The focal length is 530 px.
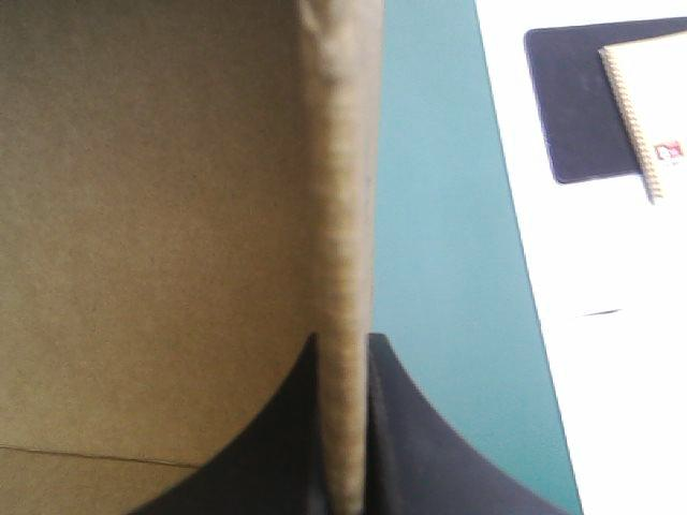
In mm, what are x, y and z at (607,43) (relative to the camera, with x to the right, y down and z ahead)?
(264, -189, 533)

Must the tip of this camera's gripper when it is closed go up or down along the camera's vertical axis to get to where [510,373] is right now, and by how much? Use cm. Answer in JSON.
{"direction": "down", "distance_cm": 6.7}

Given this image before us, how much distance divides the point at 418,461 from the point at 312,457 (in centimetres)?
1.4

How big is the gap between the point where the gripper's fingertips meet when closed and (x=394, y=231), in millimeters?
263

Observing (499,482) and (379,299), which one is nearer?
(499,482)

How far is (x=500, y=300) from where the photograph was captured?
1.251 ft

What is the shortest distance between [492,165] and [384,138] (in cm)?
8.4

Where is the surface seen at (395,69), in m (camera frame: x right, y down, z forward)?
(0.041, -0.125, 0.406)

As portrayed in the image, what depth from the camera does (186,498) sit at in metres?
0.061

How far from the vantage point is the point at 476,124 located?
405mm

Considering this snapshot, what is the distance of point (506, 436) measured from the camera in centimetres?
36.3

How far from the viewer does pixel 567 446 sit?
36.9cm

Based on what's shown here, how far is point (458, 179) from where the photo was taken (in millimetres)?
394

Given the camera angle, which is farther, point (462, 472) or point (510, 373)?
point (510, 373)

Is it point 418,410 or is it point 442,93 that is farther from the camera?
point 442,93

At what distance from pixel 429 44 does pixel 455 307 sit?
0.203 m

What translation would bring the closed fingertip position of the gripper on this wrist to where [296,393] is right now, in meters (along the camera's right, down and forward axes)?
(-0.009, -0.004, -0.031)

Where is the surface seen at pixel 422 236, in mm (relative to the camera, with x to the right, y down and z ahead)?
(58, 3, 382)

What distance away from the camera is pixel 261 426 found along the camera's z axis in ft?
0.267

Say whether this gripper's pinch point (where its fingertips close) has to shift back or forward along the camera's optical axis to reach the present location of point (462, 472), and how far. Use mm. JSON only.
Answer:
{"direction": "back", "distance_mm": 54}

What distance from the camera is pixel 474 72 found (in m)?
0.413

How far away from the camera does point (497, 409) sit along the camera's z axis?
0.366 meters

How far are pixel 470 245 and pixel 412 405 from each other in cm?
30.9

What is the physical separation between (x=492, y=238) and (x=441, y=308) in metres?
0.065
